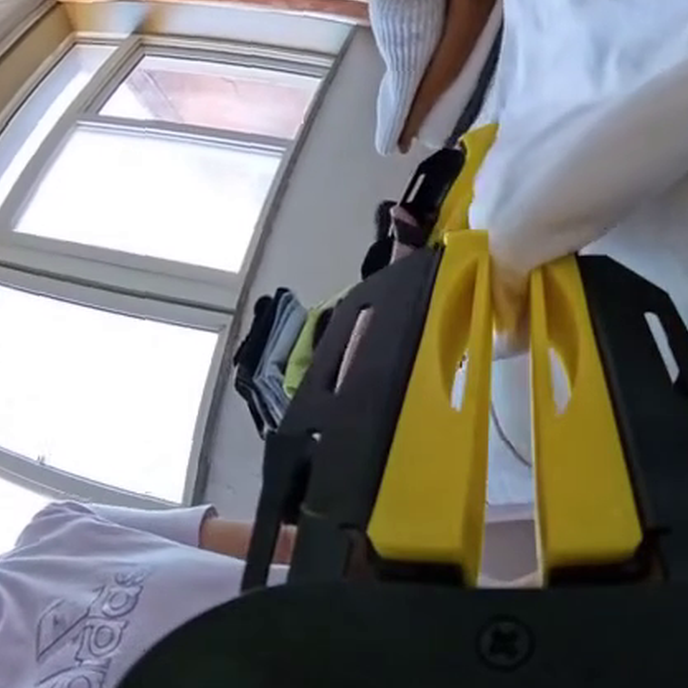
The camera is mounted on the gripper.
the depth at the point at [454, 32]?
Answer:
About 0.512 metres
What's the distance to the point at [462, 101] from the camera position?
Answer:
About 0.612 metres
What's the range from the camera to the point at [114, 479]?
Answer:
About 1.252 metres
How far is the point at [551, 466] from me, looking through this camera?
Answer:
About 0.065 metres
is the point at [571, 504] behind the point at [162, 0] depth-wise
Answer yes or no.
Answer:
No
